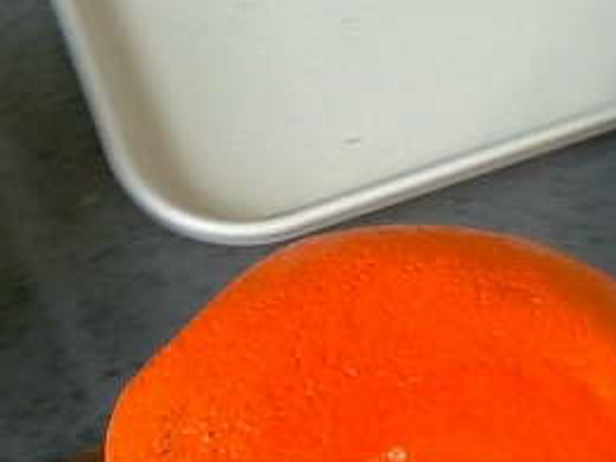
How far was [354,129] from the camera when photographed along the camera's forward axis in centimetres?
24.1

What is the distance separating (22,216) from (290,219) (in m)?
0.065

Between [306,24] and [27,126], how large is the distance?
7.9 cm

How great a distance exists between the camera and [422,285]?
0.084m

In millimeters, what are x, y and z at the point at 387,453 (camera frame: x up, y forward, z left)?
(-19, 78, -7)

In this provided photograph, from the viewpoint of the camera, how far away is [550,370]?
7.9 centimetres

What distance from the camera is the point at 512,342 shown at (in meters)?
0.081

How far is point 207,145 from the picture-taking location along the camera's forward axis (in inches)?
9.42

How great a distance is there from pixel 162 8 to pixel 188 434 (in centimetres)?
20.1

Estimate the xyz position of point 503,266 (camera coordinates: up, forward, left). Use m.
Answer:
(-0.003, 0.085, -0.018)

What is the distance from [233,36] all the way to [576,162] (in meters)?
0.097

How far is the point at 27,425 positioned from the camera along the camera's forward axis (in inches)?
7.91

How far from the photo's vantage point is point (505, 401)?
0.079 metres

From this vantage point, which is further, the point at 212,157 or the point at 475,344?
the point at 212,157

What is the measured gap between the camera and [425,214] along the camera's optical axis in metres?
0.229

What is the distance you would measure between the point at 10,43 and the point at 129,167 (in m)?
0.062

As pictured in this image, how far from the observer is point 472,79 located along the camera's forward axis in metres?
0.250

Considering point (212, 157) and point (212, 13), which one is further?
point (212, 13)

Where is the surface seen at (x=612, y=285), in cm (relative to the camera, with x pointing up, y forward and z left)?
(-0.5, 8.6, -2.8)

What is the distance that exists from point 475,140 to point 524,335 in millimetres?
163

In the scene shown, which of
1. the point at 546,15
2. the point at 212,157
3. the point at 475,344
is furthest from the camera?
the point at 546,15

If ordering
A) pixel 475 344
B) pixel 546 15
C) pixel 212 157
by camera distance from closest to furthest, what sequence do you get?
pixel 475 344, pixel 212 157, pixel 546 15
